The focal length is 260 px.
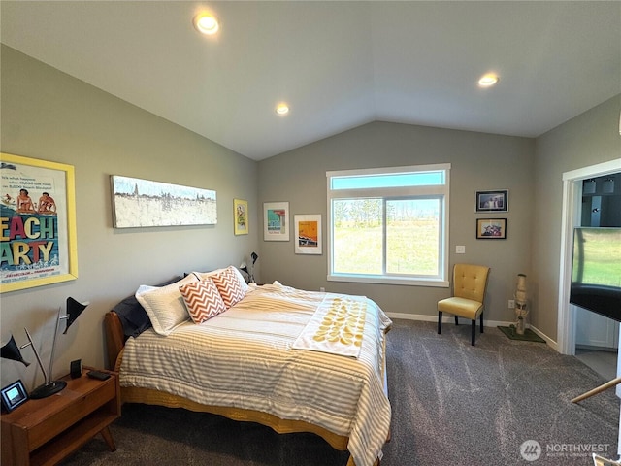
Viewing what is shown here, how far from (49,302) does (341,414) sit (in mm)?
2072

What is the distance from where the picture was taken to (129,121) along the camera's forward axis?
2.31 meters

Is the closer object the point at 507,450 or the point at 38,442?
the point at 38,442

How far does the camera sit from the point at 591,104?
2.44m

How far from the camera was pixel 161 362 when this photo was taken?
1.93 m

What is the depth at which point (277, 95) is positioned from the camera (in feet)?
8.75

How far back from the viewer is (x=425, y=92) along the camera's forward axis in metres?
2.80

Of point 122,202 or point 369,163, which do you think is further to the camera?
point 369,163

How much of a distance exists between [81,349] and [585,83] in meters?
4.60

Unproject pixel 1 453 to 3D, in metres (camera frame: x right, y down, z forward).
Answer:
(-1.59, 1.14, 1.32)

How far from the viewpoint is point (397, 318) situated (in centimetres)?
400

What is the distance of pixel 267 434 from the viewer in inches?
73.4

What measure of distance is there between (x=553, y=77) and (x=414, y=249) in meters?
2.46

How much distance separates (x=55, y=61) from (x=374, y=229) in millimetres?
3821

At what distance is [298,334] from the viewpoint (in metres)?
1.99

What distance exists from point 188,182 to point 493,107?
11.6ft

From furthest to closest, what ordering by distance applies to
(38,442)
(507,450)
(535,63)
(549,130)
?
(549,130) > (535,63) > (507,450) > (38,442)

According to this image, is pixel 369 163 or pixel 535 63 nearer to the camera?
pixel 535 63

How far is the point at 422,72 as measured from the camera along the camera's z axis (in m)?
2.42

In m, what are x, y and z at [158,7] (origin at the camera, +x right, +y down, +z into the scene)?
(-0.89, -1.32, 1.50)

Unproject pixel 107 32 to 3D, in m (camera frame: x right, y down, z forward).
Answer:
(-1.26, -1.24, 1.59)

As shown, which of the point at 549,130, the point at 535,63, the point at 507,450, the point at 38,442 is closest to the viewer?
the point at 38,442

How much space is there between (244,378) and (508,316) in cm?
375
